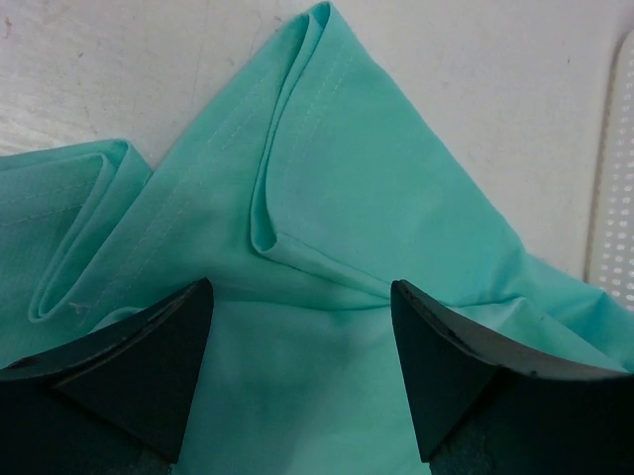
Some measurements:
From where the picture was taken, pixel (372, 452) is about 20.9 centimeters away.
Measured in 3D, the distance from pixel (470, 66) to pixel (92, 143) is 22.4 centimeters.
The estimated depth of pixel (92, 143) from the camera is 12.7 centimeters.
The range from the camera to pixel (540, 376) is 5.5 centimeters.
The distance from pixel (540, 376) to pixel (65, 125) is 14.2 centimeters.
